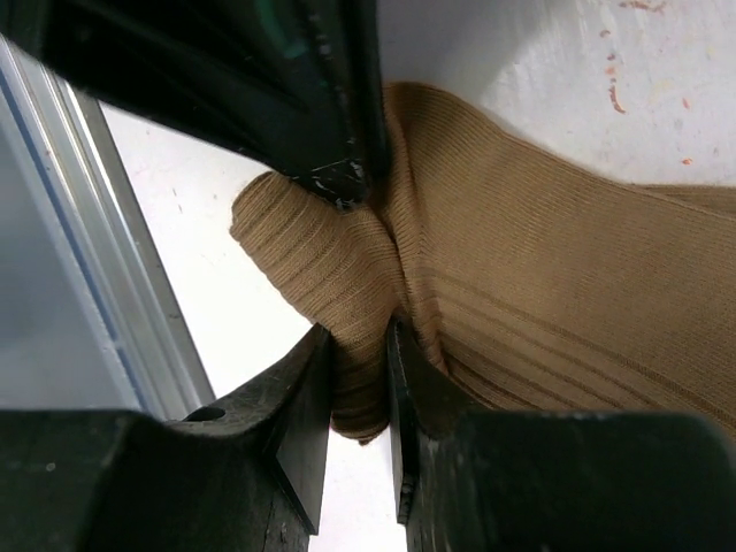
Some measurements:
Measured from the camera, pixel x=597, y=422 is 33 millimetres away.
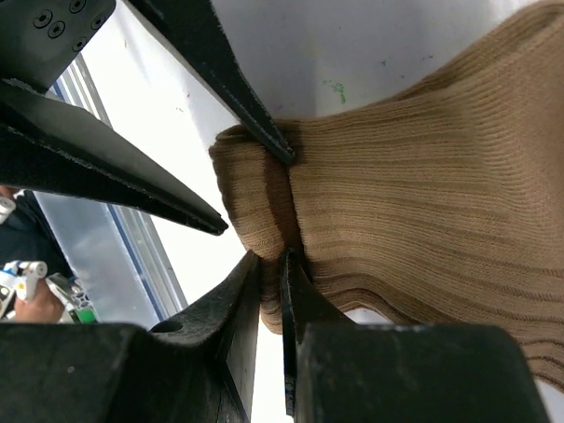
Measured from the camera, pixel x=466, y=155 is 89 millimetres away.
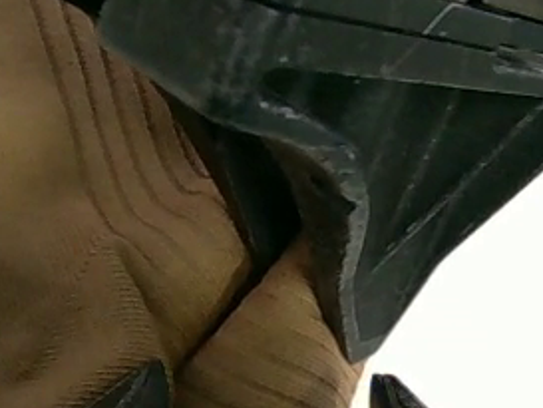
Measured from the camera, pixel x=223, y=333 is 164 millimetres away.
